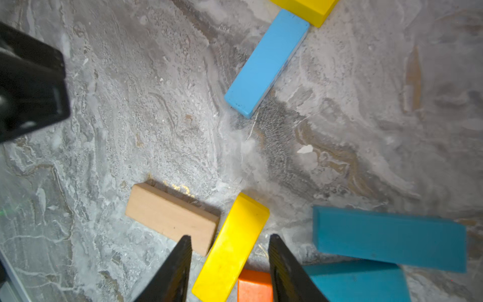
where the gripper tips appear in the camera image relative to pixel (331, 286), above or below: Above
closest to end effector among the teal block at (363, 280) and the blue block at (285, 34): The teal block
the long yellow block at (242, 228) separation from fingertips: 4.6 cm
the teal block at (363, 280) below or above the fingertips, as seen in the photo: Below
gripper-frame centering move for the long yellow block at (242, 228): Right 0.8 cm, down 2.9 cm
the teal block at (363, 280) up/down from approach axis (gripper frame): Down 4.6 cm
